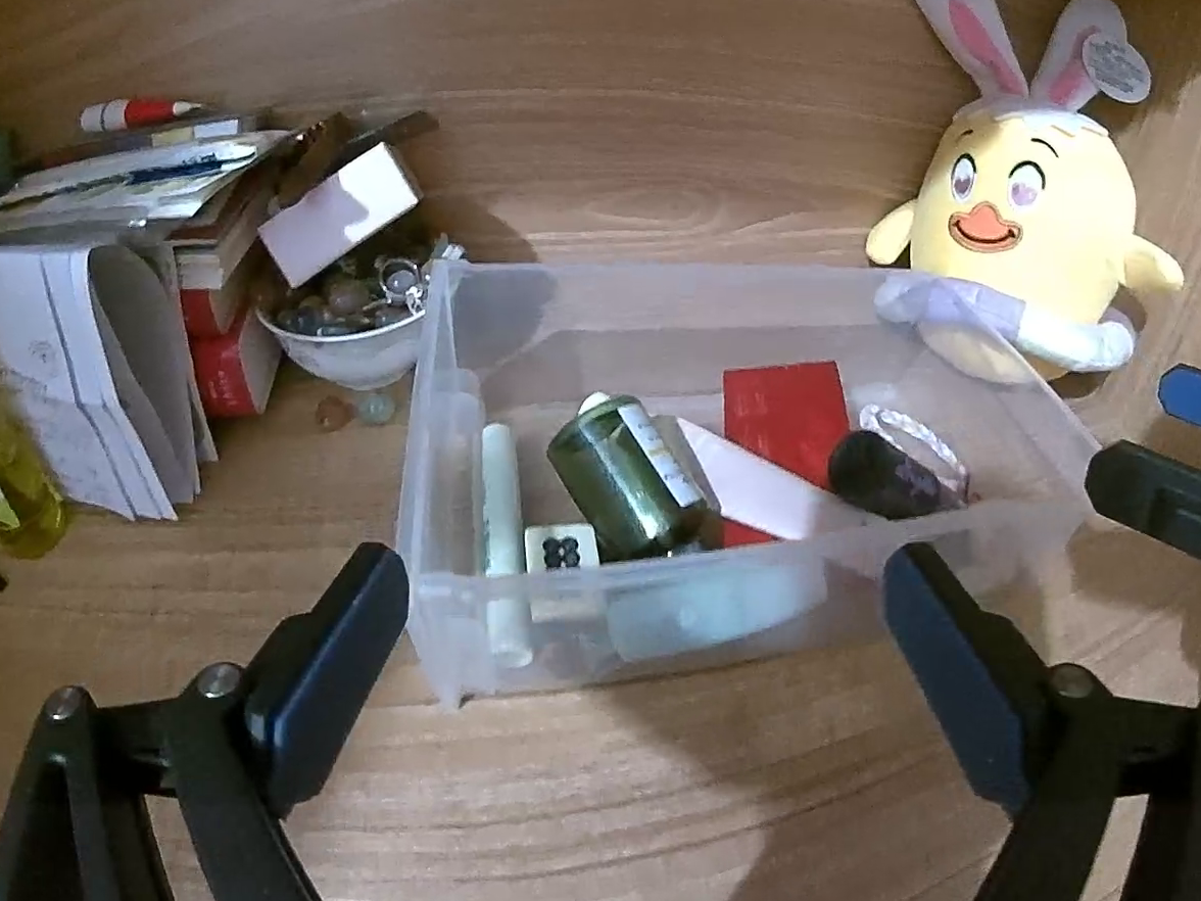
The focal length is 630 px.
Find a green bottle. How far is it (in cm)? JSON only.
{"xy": [623, 477], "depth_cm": 21.2}
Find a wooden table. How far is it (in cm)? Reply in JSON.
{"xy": [649, 791], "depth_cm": 16.9}
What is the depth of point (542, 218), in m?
0.36
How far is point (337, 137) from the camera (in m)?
0.25
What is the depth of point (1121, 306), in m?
0.34
